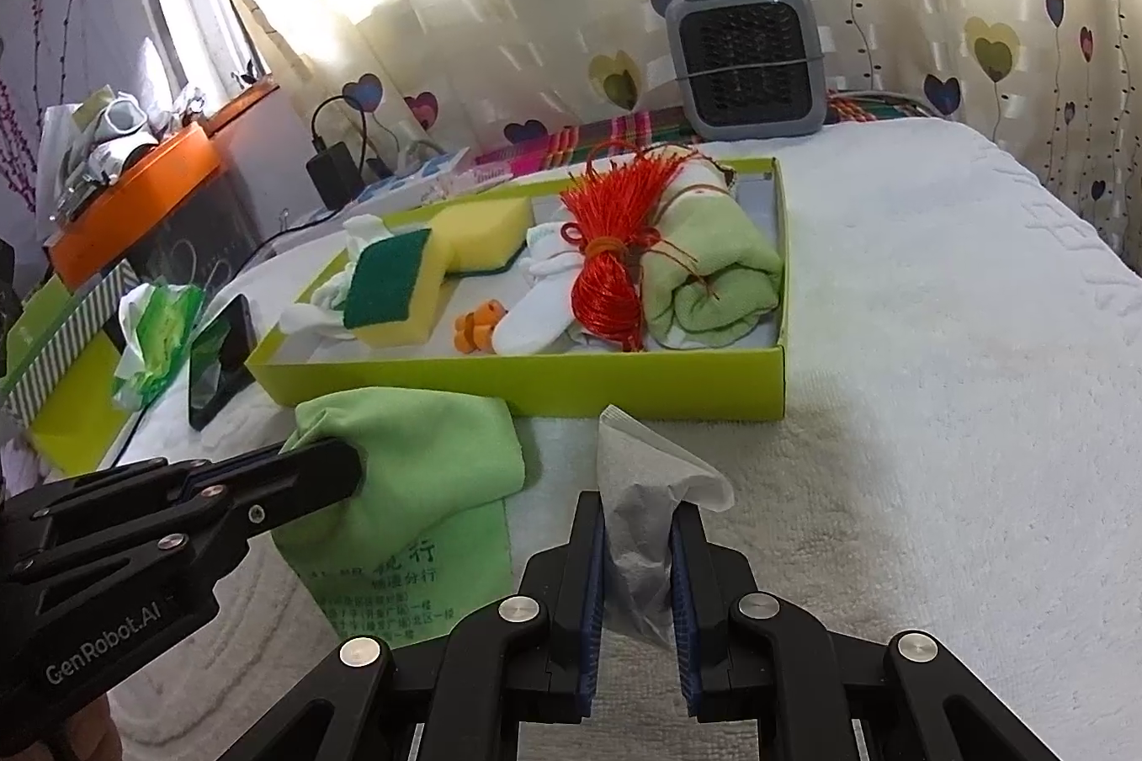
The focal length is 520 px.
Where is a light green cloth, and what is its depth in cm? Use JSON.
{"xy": [710, 236], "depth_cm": 17.9}
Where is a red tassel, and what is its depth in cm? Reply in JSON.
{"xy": [613, 205], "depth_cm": 21.1}
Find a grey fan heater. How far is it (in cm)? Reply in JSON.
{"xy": [743, 38], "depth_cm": 32.4}
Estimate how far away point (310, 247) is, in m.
0.435
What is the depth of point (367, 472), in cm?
14.1
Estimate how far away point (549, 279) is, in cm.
20.1
